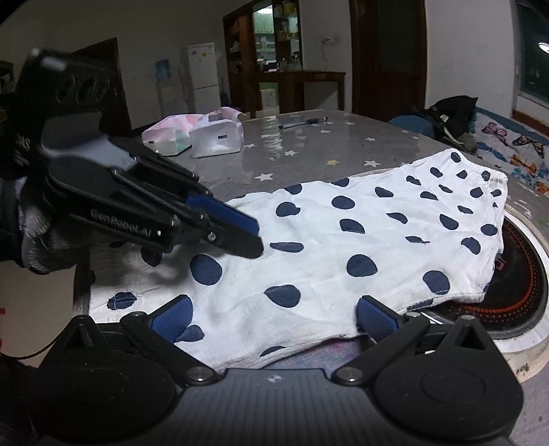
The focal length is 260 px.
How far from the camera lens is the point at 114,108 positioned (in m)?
3.353

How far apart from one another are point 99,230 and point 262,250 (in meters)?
0.103

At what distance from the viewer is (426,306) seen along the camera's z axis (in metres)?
0.144

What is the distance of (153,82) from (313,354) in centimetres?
484.3

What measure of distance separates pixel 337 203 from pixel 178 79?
4705 millimetres

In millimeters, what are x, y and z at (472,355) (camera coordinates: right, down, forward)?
(56, 33, 50)

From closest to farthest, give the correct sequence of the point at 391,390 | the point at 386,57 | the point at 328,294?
1. the point at 391,390
2. the point at 328,294
3. the point at 386,57

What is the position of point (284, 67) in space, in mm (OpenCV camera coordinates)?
(138, -2001, 2484)

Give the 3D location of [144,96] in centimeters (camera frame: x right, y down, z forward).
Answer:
(-222.8, -249.4, 354.4)

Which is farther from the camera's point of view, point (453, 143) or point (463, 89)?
point (463, 89)

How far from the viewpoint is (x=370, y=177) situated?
283 millimetres

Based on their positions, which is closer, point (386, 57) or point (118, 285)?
point (118, 285)

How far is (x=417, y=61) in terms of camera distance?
1511 millimetres

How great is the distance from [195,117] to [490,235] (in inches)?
20.48

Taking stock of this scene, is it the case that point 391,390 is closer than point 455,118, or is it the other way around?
point 391,390

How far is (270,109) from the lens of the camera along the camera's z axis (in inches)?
150.23

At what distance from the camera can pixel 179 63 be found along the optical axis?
3.491 meters

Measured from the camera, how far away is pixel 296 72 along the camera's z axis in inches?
77.87

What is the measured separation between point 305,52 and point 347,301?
3196 millimetres

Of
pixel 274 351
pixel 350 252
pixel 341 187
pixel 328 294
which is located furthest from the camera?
pixel 341 187

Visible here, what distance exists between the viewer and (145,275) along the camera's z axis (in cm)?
16.4

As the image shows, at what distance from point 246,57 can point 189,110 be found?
1389mm

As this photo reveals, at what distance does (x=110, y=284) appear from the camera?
6.30 inches
